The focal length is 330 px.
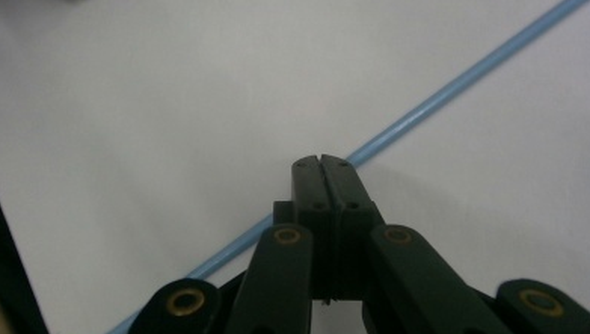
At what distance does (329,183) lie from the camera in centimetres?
8.4

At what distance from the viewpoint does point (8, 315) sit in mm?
192

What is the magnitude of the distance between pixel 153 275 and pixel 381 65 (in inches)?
4.51

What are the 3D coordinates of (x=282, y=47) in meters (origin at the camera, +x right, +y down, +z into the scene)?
(-0.005, -0.047, 0.129)

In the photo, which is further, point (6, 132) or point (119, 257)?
point (6, 132)

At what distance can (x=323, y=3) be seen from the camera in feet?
0.422

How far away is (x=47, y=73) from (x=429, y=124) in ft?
0.579

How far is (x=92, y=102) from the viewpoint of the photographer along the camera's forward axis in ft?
0.486

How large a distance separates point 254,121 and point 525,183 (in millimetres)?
92

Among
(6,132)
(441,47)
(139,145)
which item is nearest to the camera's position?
(441,47)

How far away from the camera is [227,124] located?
0.128 m

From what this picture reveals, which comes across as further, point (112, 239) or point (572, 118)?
point (112, 239)

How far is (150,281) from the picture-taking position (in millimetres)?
123

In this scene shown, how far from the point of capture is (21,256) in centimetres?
14.0

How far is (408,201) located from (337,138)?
32 millimetres

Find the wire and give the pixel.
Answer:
(453, 94)

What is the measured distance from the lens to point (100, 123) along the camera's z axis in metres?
0.144

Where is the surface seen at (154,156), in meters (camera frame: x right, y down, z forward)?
(-0.058, -0.004, 0.134)
